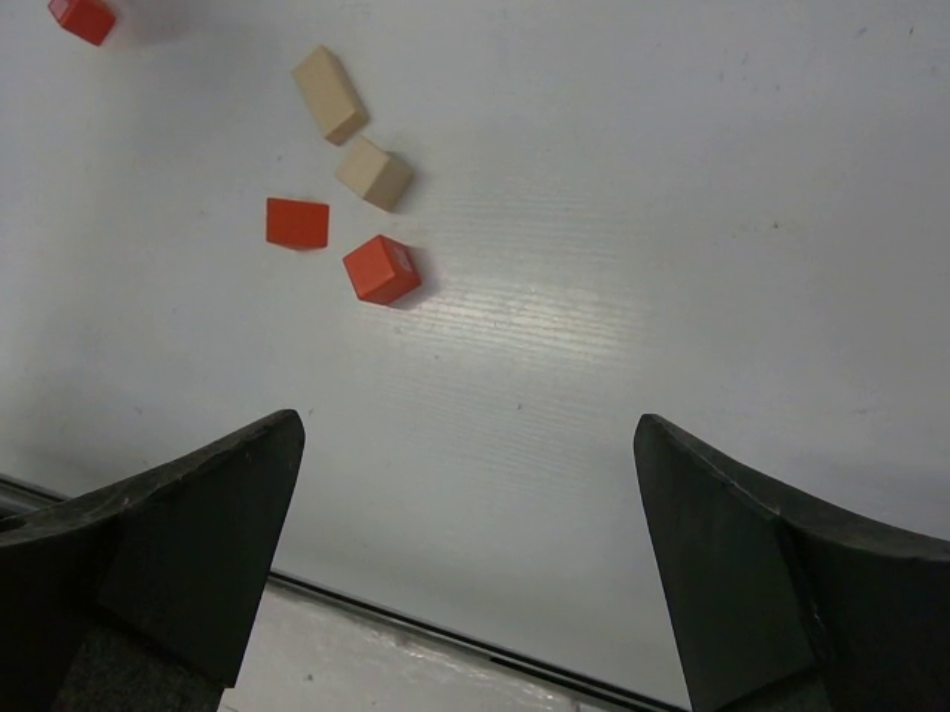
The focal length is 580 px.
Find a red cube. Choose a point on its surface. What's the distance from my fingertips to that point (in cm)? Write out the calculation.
Where the fingertips would meet: at (465, 426), depth ≈ 14.9 cm
Red cube: at (380, 267), depth ≈ 33.3 cm
Ahead = object depth − fingertip depth = 33.3 − 14.9 = 18.4 cm
Right of the fingertips ≈ -5.6 cm
Down from the fingertips ≈ -6.7 cm
Distance = √(ahead² + right² + down²) = √(18.4² + (-5.6)² + (-6.7)²) = 20.4 cm
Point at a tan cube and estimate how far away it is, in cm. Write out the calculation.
Position in the image: (371, 171)
Edge pixels: (346, 157), (403, 192)
Apparent span = √((403 − 346)² + (192 − 157)²) = 67 px
True span ≈ 3.9 cm
Distance from the camera = focal length × true span / apparent span = 580 × 3.9 / 67 = 33.8 cm
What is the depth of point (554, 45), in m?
0.33
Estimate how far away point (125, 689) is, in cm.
8.1
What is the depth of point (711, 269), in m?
0.29
